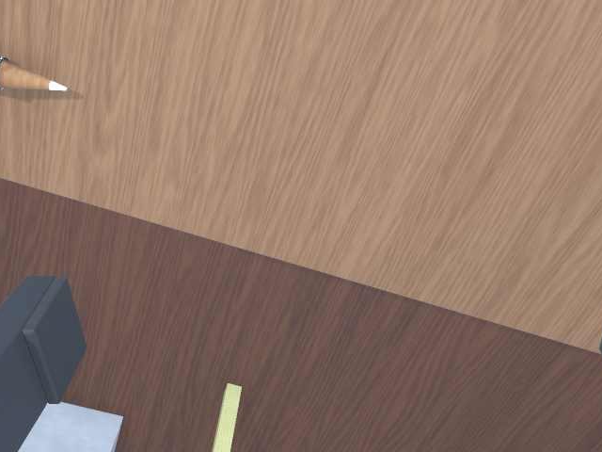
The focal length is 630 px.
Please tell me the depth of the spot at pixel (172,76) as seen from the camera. 37.1cm
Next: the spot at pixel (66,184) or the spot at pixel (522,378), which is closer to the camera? the spot at pixel (66,184)
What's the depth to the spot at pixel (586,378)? 178.7cm
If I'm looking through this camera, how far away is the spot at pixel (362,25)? 34.6cm
